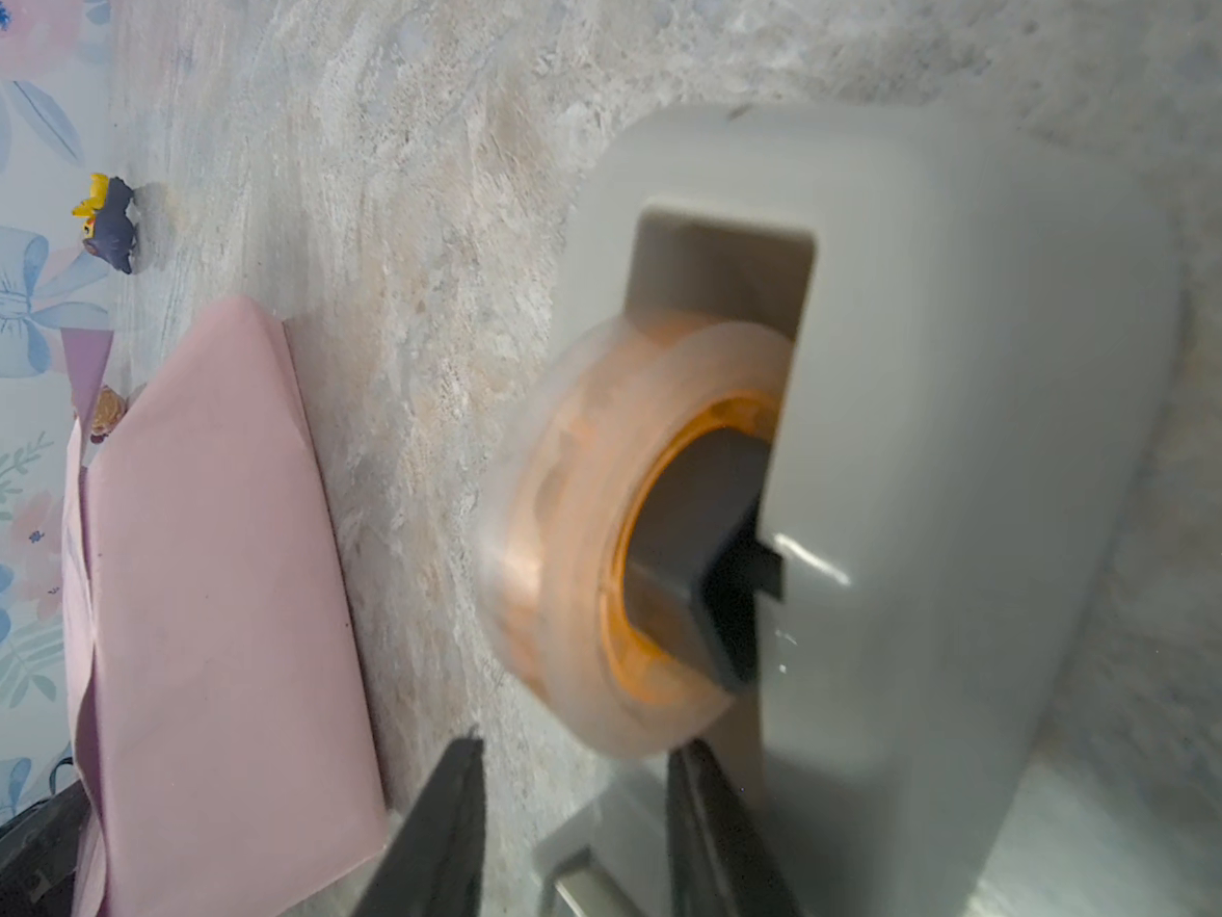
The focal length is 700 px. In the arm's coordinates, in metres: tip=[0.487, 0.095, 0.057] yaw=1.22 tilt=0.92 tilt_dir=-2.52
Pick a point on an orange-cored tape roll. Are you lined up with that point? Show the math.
Orange-cored tape roll: at (603, 535)
Spot straight below the gripper: (777, 682)
Error right in the picture ≈ 0.018 m, after correcting for the viewing angle (in raw pixels, the point is left of the landing spot)
Error up in the picture ≈ 0.036 m
Picture right, in the arm's axes = (cos(yaw), sin(yaw)) = (cos(1.22), sin(1.22)) = (0.344, 0.939)
Picture up, in the arm's axes = (-sin(yaw), cos(yaw)) = (-0.939, 0.344)
Move = error right × picture right + error up × picture up = 0.018 × (0.344, 0.939) + 0.036 × (-0.939, 0.344) = (-0.028, 0.029) m
New position = tip + move = (0.487, 0.095) + (-0.028, 0.029) = (0.459, 0.124) m
Length of the move = √((-0.028)² + 0.029²) = 0.040 m
Lined up (within 0.02 m)? 0.040 ≥ 0.02, so no
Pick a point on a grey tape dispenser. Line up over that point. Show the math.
Grey tape dispenser: at (960, 404)
Spot straight below the gripper: (777, 682)
Error right in the picture ≈ 0.048 m
Error up in the picture ≈ 0.049 m
Picture right, in the arm's axes = (cos(yaw), sin(yaw)) = (cos(1.22), sin(1.22)) = (0.344, 0.939)
Picture up, in the arm's axes = (-sin(yaw), cos(yaw)) = (-0.939, 0.344)
Move = error right × picture right + error up × picture up = 0.048 × (0.344, 0.939) + 0.049 × (-0.939, 0.344) = (-0.029, 0.062) m
New position = tip + move = (0.487, 0.095) + (-0.029, 0.062) = (0.458, 0.157) m
Length of the move = √((-0.029)² + 0.062²) = 0.068 m
Lined up already (within 0.02 m)? 0.068 ≥ 0.02, so no
